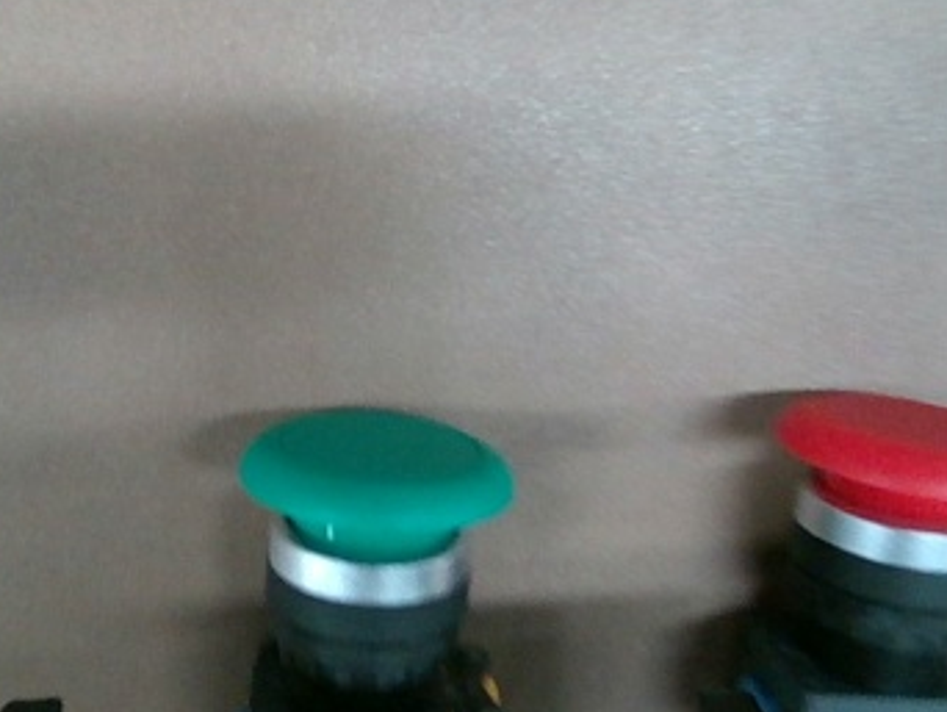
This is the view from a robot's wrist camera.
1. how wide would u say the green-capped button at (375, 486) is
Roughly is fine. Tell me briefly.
Around 4 cm, I'd say.
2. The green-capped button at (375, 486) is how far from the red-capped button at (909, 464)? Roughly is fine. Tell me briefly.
Straight line: 7 cm.
